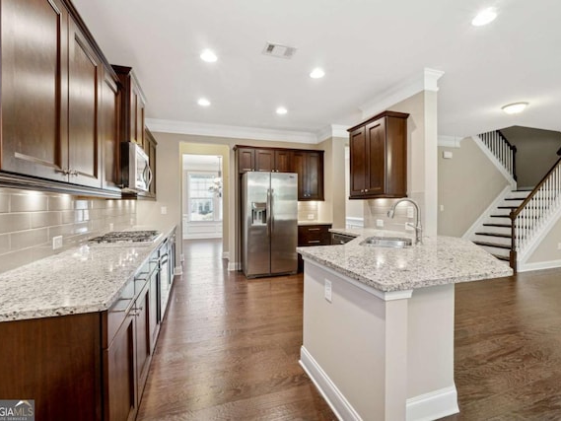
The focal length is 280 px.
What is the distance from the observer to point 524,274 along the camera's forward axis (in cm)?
489

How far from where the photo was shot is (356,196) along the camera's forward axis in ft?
12.9

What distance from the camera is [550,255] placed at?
5.37 metres

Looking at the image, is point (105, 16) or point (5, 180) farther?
point (105, 16)

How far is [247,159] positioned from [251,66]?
2.29 m

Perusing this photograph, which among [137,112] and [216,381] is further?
[137,112]

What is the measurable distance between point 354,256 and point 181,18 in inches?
86.7

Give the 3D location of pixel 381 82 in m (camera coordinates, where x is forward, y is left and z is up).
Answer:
(3.30, -1.18, 1.50)

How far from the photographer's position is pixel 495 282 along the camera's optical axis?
14.4 ft

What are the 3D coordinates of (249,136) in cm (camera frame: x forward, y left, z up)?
(547, 58, 142)

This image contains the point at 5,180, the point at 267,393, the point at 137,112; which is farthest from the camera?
the point at 137,112

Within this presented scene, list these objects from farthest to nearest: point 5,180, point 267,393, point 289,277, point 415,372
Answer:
point 289,277
point 267,393
point 415,372
point 5,180

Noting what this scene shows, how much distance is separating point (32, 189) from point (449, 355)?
2296 millimetres

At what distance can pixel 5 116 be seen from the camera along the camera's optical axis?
1.05 meters

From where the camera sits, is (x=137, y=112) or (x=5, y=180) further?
(x=137, y=112)

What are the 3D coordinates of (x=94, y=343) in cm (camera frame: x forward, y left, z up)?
(110, 71, -51)

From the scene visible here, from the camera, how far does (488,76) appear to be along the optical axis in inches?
124

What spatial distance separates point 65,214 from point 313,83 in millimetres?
2796

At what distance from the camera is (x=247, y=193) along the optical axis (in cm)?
474

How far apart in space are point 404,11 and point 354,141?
6.41 feet

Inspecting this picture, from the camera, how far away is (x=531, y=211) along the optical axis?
5425 millimetres

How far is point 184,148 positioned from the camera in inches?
265

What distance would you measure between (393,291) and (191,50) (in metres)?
2.68
